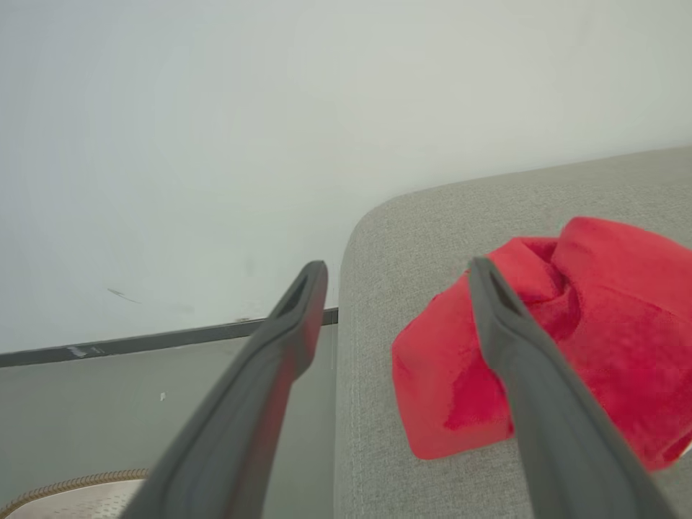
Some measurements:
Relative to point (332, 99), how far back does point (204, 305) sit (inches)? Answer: 12.1 inches.
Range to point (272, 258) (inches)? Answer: 23.3 inches.
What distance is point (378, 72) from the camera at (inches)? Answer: 14.2 inches.
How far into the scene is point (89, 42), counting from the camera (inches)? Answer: 14.4 inches.
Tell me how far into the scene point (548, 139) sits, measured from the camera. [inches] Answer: 15.5 inches.
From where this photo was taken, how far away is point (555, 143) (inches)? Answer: 15.7 inches.
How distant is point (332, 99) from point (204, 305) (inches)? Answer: 18.7 inches.
